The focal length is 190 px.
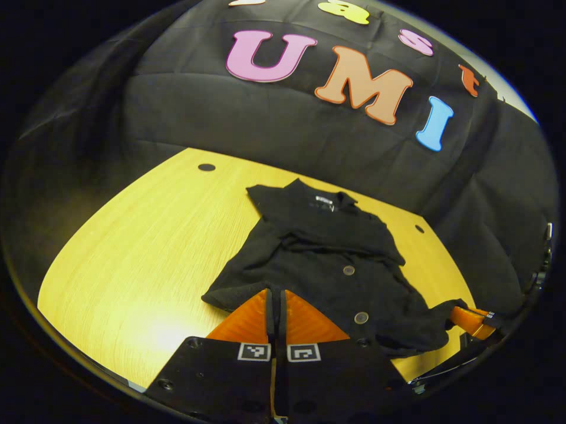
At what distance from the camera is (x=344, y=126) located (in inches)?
22.85

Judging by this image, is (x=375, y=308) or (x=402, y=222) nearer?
(x=375, y=308)

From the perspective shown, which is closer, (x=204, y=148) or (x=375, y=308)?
(x=375, y=308)

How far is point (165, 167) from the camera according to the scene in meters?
0.427

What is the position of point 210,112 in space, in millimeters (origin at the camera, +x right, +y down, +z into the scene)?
(-255, -406, 541)

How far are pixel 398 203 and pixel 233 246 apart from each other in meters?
0.790

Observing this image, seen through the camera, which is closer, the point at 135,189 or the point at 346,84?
the point at 135,189

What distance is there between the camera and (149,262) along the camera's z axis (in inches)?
8.21

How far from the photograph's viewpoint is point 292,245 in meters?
0.304

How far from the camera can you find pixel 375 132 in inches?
22.96

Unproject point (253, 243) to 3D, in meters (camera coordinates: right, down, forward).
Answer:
(-0.046, 0.055, 0.280)

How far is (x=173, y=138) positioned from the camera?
22.84 inches

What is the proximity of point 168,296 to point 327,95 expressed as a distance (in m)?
0.734

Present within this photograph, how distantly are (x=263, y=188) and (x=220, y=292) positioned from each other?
29.8cm

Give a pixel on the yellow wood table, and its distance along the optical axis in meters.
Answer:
[150, 247], 0.228 meters

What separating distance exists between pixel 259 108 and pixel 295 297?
646 mm

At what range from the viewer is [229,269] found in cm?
23.7

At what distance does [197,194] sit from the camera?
37.4cm
